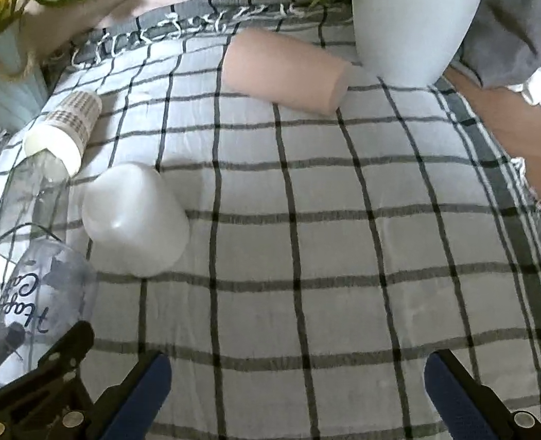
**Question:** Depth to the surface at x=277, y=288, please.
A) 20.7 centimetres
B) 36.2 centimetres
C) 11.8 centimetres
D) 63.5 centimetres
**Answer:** A

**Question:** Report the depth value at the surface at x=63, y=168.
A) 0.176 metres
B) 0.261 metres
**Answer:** B

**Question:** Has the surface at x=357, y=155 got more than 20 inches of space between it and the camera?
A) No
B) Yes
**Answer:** A

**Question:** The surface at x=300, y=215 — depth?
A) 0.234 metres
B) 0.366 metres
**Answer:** A

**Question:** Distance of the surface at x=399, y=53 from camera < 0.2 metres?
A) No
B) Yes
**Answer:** A

